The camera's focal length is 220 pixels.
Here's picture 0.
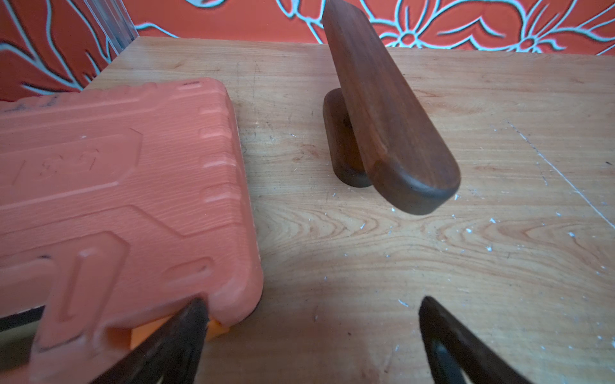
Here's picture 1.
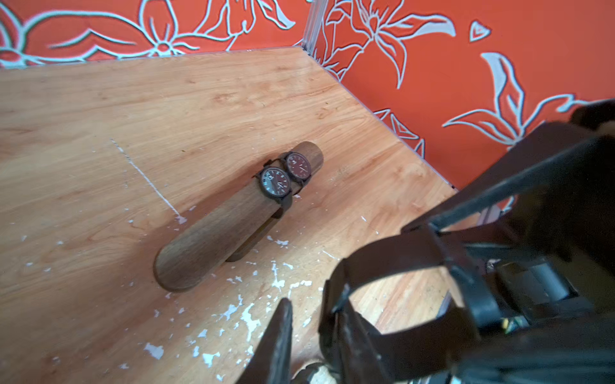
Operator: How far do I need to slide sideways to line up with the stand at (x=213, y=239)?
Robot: Left by 99mm.
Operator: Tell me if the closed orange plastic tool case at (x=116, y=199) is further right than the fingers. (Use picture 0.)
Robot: No.
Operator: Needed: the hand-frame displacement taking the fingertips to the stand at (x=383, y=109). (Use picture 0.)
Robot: Right by 42mm, up by 69mm and forward by 67mm.
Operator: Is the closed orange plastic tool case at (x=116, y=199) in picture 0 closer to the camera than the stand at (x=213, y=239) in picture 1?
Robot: Yes.
